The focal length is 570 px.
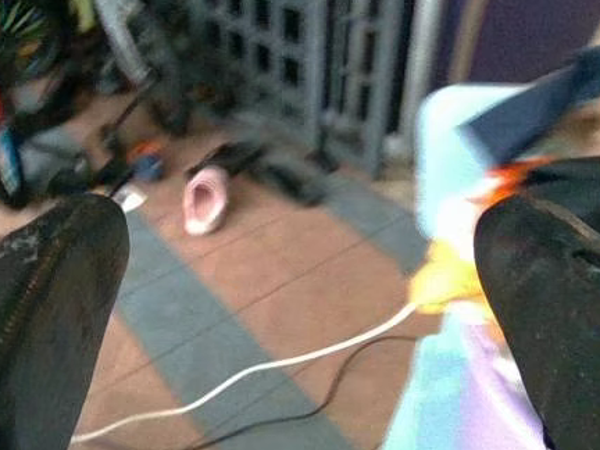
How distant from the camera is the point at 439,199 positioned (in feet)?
2.019

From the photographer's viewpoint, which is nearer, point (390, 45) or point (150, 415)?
point (150, 415)

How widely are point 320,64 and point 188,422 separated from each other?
86.2 cm

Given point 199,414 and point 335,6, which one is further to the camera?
point 335,6

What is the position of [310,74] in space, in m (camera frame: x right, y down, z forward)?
(0.024, -0.375, 1.373)

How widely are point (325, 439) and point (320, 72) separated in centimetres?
83.9

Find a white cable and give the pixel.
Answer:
[245,372]

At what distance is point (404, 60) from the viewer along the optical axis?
132.7 centimetres

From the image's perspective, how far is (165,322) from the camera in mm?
1098

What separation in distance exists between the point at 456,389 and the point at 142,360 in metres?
0.599

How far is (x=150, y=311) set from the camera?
1117 millimetres

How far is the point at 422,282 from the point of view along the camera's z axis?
439 millimetres

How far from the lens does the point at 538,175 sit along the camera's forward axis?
0.390 meters

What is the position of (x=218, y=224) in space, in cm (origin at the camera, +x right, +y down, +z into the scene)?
(-19.1, -0.3, 129.6)

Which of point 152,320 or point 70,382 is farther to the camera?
point 152,320

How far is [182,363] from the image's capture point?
103.8 centimetres

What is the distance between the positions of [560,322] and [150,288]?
1.141m

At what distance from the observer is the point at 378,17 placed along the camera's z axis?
4.022 ft
